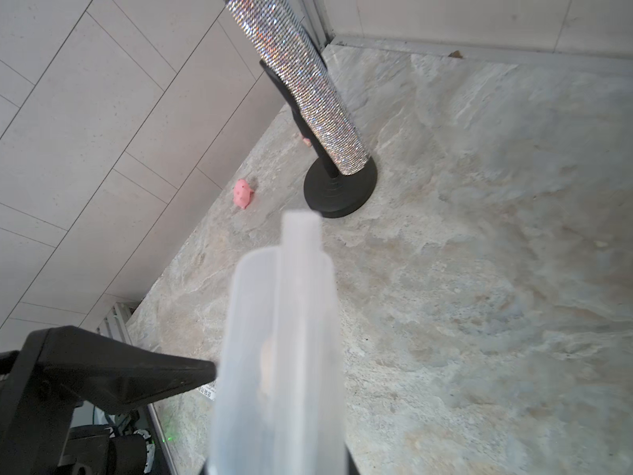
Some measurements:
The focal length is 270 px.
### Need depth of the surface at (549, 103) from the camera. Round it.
Roughly 14 in.

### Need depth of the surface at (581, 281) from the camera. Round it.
Roughly 11 in.

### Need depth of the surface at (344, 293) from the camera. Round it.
Roughly 14 in.

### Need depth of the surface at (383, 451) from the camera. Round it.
Roughly 11 in.

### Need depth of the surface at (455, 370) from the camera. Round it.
Roughly 11 in.

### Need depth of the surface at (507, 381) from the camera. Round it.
Roughly 11 in.

